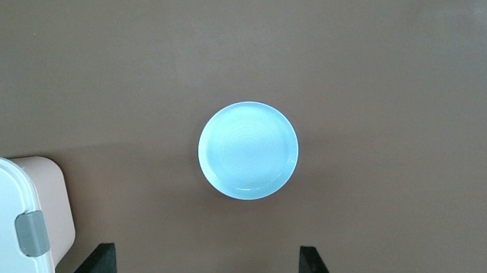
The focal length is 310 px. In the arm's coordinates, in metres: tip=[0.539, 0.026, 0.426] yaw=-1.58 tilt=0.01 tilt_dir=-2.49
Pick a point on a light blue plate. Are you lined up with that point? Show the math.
Light blue plate: pixel (247, 144)
Where the gripper would land: (221, 144)
Error right in the picture ≈ 0.048 m
Error up in the picture ≈ -0.002 m
Picture right, in the arm's axes = (cos(yaw), sin(yaw)) = (cos(-1.58), sin(-1.58)) = (-0.009, -1.000)
Picture up, in the arm's axes = (-sin(yaw), cos(yaw)) = (1.000, -0.009)
Move = error right × picture right + error up × picture up = 0.048 × (-0.009, -1.000) + (-0.002) × (1.000, -0.009) = (-0.002, -0.048) m
Goal = tip + move = (0.539, 0.026) + (-0.002, -0.048) = (0.537, -0.022) m
Length of the move = √((-0.002)² + (-0.048)²) = 0.048 m
Lined up (within 0.02 m)? 0.048 ≥ 0.02, so no
